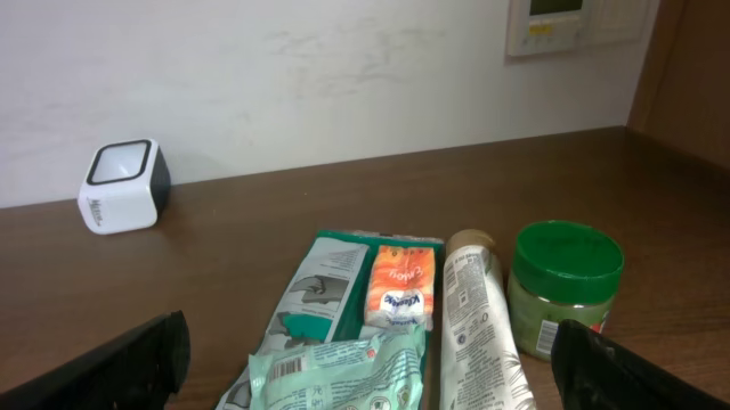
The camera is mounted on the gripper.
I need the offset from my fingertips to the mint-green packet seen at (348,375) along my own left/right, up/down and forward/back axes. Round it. In the end effector's own frame, reaching the mint-green packet seen at (348,375) takes a move of 0.01m left, 0.12m down and 0.10m forward.
